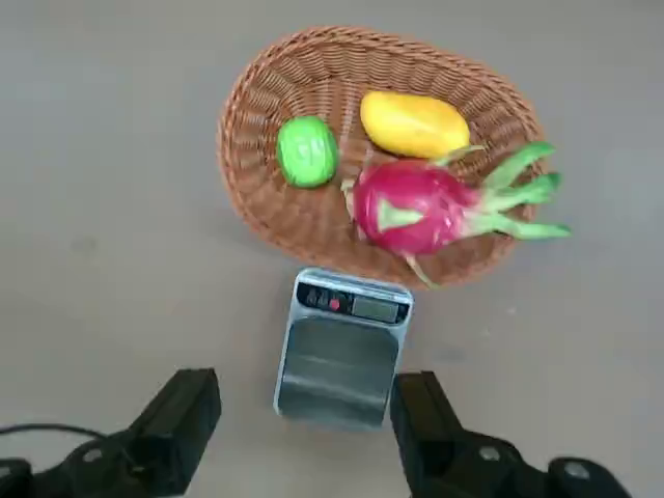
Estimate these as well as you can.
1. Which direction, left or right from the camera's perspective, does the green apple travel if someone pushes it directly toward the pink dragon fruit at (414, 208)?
right
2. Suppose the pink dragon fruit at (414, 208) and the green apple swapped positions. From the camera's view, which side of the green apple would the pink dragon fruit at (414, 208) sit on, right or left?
left
